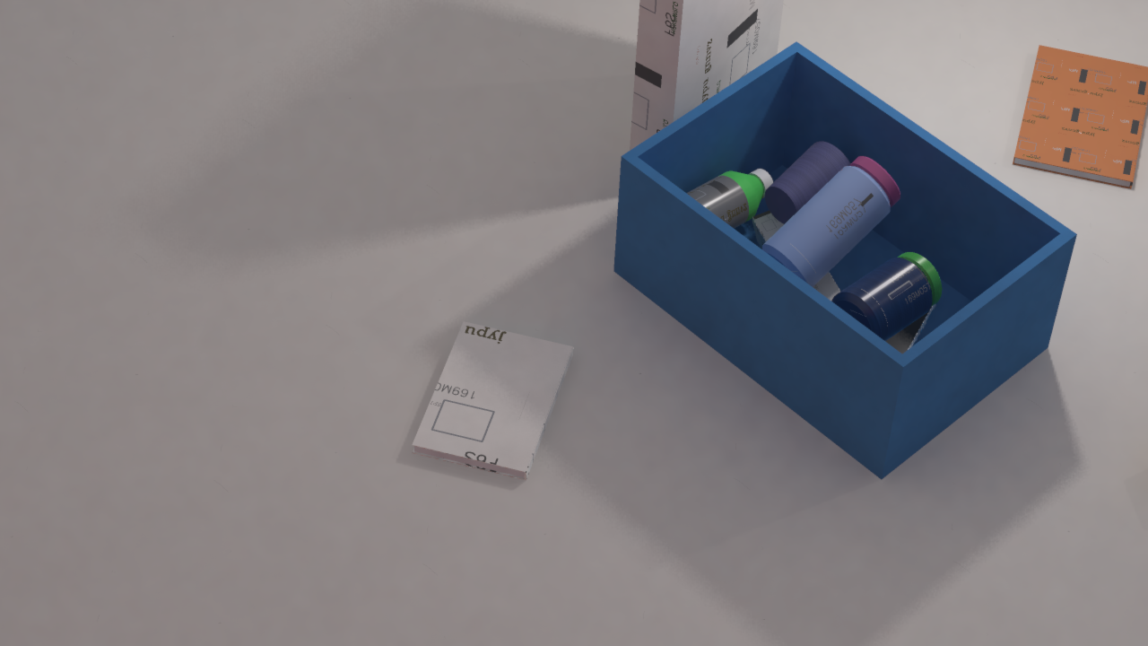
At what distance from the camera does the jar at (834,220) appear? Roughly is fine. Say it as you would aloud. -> Two hundred sixty centimetres
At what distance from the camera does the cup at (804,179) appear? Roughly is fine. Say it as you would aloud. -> Two hundred sixty-eight centimetres
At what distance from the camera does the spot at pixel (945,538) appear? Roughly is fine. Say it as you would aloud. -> Two hundred fifty-one centimetres
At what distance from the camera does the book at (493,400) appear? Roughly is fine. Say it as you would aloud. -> Two hundred sixty centimetres
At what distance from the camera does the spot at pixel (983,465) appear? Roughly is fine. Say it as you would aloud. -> Two hundred fifty-eight centimetres
